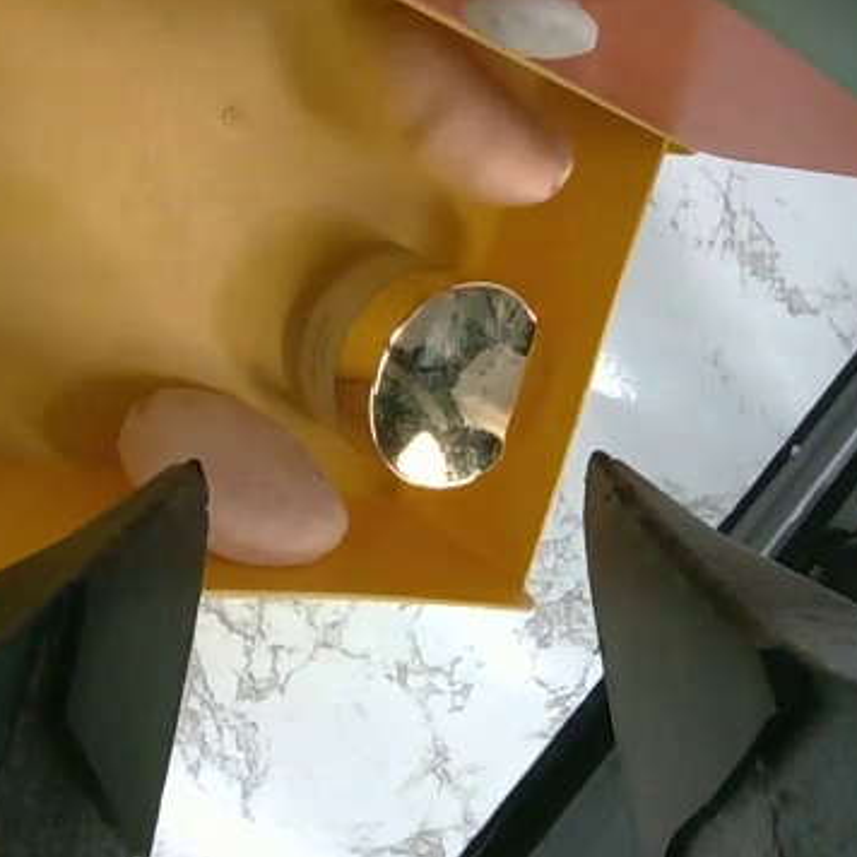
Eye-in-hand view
(1) fingers to the gold-rimmed round jar how far
Use centimetres.
Solution: That's about 8.9 centimetres.
